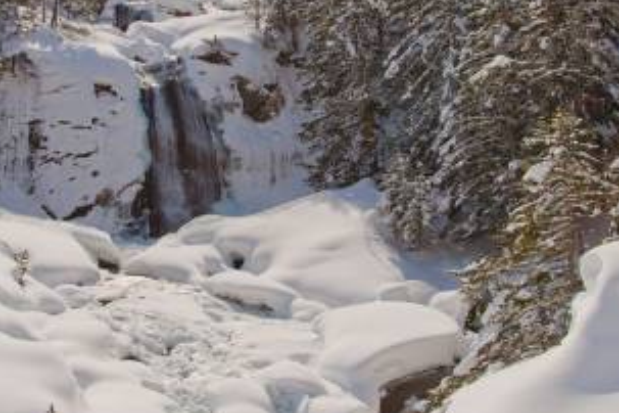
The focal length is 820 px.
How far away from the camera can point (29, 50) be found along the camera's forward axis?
39.0 m

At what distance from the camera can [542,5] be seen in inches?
893

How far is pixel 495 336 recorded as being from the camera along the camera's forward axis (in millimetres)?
15743

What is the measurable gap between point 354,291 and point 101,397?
37.6 ft

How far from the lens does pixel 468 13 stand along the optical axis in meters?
28.6

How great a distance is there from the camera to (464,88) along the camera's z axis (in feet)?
84.2

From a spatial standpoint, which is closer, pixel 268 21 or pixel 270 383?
pixel 270 383

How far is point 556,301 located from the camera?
589 inches

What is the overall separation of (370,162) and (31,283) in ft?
57.5

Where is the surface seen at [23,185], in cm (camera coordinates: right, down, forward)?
(-1313, -100, 3717)

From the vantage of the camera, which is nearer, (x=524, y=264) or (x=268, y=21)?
(x=524, y=264)

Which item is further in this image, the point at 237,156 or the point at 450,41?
the point at 237,156

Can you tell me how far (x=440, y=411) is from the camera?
44.1 ft

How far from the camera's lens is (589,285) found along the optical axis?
11.3m

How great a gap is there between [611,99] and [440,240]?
765 centimetres

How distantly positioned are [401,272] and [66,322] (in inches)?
469

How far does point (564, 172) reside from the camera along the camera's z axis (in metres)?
15.2

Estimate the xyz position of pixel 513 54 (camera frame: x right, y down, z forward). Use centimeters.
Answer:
(644, -481, 2567)

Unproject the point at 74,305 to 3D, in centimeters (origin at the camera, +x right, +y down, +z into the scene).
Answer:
(-611, 255, 2136)

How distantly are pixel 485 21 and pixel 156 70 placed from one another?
21.0 metres

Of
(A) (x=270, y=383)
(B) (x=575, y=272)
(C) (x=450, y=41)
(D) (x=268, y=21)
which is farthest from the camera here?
(D) (x=268, y=21)

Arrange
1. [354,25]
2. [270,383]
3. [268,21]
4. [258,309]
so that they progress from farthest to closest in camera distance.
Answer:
[268,21] → [354,25] → [258,309] → [270,383]

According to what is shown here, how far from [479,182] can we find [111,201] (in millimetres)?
18242
